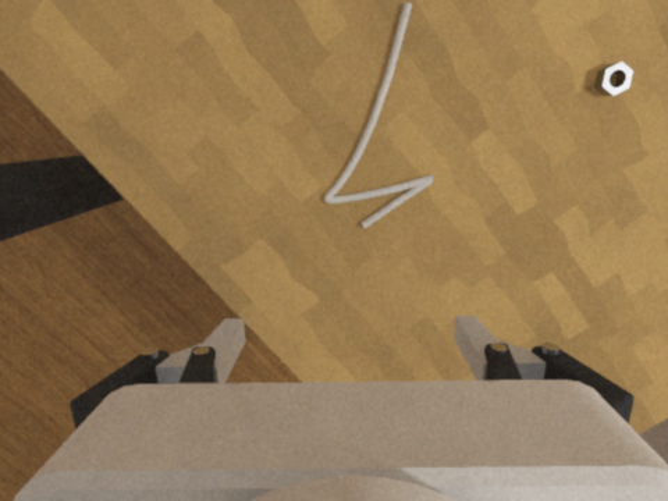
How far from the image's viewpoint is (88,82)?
0.963 feet

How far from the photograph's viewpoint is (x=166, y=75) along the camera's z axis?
0.29 metres

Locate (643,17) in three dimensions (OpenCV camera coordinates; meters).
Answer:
(0.219, -0.165, 0.276)

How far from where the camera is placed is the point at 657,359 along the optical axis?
357 millimetres

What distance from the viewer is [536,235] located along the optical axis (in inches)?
12.74

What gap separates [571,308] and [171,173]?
0.35 meters

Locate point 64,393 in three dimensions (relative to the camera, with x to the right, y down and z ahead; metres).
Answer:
(-0.724, 0.384, 1.099)

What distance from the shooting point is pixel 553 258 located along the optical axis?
329 millimetres

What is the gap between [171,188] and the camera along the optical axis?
0.32m

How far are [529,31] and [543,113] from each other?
5.8cm

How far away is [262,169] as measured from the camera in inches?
12.21

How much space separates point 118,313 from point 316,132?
93.2 cm

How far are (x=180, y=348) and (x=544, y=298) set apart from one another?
948 millimetres

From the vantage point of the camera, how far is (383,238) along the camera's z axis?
326 mm

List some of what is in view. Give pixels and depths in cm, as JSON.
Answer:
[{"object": "nut", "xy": [621, 78], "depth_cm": 28.3}]
